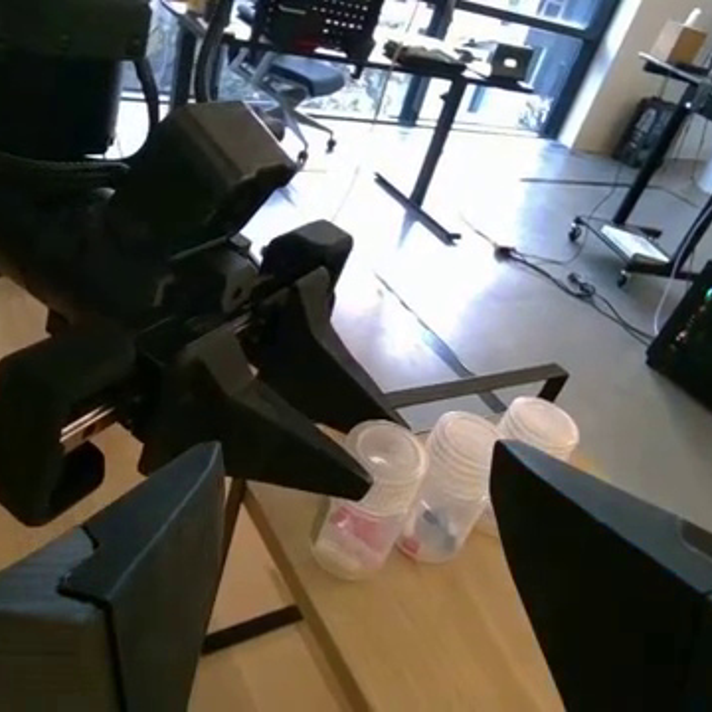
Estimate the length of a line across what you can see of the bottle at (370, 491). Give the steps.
Physical size ≈ 6.7 cm
Opposite edges: (335, 575), (398, 425)
Apparent size = √((398 − 335)² + (575 − 425)²) = 163 px
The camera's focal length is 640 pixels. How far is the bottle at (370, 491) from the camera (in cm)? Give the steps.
Distance = focal length × physical size / apparent size = 640 × 6.7 / 163 = 26.3 cm
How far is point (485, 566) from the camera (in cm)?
28.6
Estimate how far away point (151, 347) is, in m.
0.220
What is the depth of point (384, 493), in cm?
22.9
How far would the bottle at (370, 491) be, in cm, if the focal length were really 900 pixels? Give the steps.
Distance = focal length × physical size / apparent size = 900 × 6.7 / 163 = 37.0 cm
